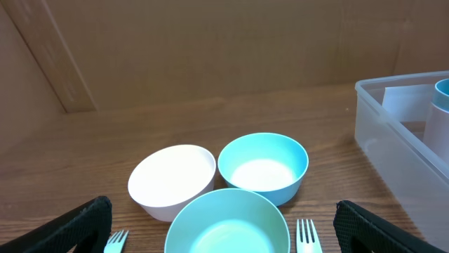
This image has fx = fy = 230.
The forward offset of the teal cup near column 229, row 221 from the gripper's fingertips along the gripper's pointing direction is 5 in.
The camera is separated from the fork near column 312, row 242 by 10 in.
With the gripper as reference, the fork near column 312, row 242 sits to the right.
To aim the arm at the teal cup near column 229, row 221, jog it 0 in to the right and 6 in down.
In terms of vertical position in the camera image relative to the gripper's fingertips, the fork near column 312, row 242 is further down.
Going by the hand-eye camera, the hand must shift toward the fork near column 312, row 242 down.
